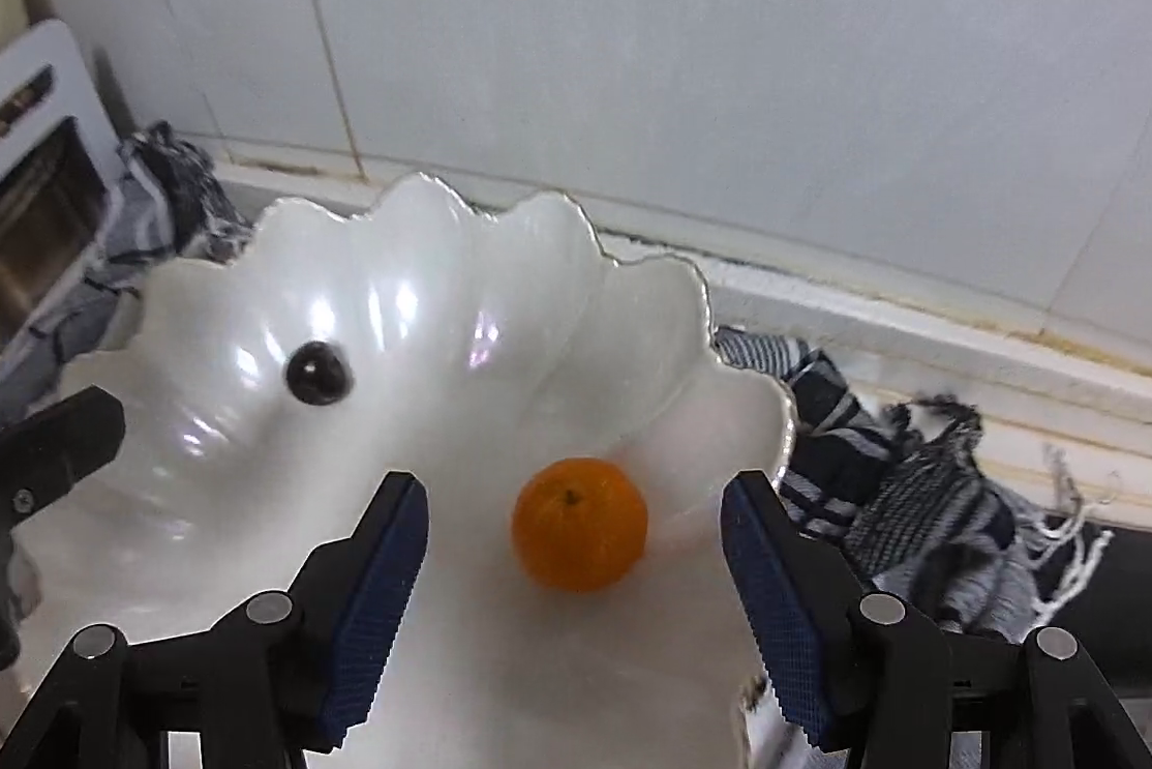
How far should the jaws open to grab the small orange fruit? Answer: roughly 1.8 in
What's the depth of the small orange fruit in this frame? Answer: roughly 7.8 in
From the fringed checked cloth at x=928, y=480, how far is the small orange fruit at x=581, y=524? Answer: roughly 5.1 in
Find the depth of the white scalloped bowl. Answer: roughly 7.4 in
